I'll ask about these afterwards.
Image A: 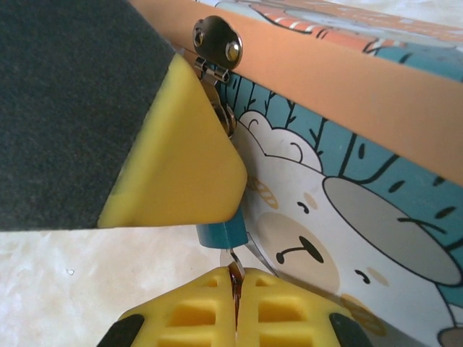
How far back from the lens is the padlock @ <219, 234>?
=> about 3 inches
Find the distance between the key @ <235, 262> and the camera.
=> about 4 inches
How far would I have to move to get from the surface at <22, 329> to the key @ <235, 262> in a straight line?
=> about 7 inches
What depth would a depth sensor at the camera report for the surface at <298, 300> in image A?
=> about 3 inches
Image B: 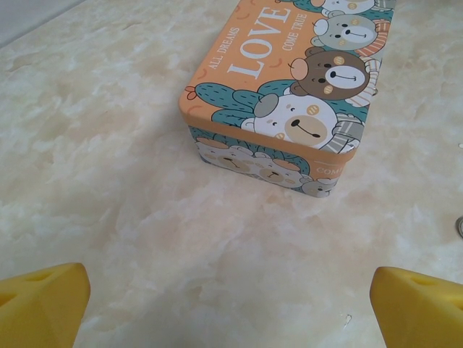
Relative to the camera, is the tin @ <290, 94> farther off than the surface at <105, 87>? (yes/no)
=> no
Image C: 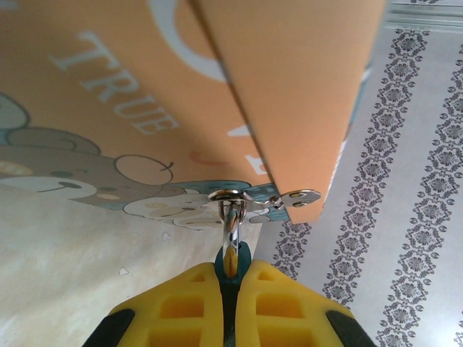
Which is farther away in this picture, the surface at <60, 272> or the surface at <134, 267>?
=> the surface at <134, 267>
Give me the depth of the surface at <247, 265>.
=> about 3 inches
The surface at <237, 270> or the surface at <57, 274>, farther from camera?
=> the surface at <57, 274>
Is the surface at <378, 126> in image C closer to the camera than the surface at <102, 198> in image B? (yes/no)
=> no
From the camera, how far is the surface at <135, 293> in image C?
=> about 9 inches
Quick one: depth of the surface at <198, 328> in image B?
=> about 8 inches
